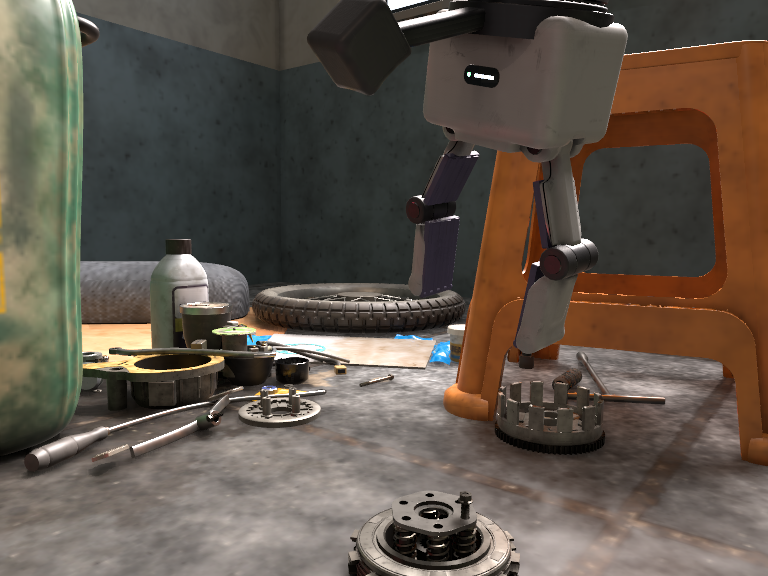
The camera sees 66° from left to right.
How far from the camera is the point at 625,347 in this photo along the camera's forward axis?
2.273 ft

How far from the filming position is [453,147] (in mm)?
299

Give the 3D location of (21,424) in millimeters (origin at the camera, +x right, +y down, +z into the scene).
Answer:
(-378, 142, 620)

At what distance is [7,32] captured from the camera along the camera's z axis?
580 mm

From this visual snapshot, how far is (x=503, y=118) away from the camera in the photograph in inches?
9.74

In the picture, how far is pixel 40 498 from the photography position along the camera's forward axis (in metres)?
0.537

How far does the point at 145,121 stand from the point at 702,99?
6.494ft

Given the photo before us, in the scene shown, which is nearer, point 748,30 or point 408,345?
point 408,345

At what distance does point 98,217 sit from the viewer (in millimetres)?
2057

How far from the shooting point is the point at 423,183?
2244mm

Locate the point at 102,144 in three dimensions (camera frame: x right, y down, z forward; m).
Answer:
(-0.972, -0.495, 2.052)

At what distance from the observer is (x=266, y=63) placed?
2.606m

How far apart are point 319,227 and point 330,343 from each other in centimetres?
140.4

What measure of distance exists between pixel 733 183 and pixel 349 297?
105.0 centimetres

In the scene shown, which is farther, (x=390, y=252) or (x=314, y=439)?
(x=390, y=252)

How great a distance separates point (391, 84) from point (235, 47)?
701 millimetres

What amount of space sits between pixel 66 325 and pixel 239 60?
210.1 centimetres

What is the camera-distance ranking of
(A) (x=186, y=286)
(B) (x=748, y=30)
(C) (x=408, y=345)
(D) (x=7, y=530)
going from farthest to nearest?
(B) (x=748, y=30), (C) (x=408, y=345), (A) (x=186, y=286), (D) (x=7, y=530)

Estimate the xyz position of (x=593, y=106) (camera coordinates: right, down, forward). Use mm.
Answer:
(88, -77, 251)

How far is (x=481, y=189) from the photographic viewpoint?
2.099m

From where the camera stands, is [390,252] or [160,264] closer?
[160,264]

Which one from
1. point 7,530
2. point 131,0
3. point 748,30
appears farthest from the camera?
point 131,0

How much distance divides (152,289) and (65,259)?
0.364 metres
